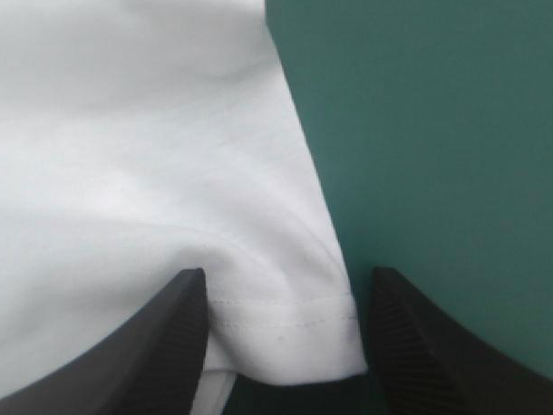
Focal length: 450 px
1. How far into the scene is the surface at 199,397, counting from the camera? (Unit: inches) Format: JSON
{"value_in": 4.9}
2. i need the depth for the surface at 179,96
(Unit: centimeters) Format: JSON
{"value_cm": 13.4}
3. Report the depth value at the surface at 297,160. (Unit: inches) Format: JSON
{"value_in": 5.2}
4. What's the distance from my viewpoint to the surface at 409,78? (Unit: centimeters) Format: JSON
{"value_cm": 13.1}
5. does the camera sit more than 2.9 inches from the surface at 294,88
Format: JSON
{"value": true}
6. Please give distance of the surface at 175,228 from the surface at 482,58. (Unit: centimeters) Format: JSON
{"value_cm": 10.1}
